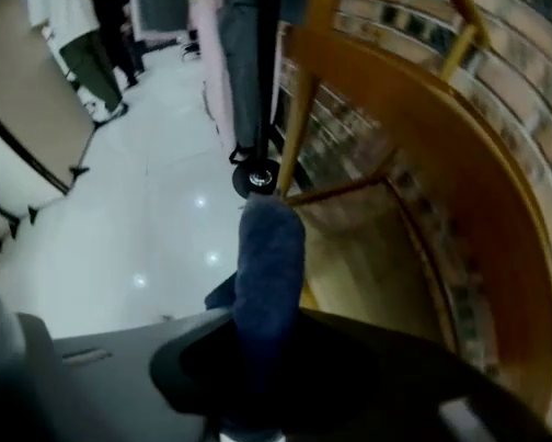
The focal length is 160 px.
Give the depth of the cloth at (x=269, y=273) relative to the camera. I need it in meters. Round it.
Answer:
0.09 meters
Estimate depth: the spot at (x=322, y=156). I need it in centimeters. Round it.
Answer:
63 centimeters
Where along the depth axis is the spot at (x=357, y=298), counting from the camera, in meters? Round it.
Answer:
0.23 meters
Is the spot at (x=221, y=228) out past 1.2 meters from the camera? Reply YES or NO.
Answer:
NO
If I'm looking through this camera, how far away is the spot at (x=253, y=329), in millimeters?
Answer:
75 millimeters
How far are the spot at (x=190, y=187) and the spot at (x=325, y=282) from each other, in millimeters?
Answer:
797 millimeters
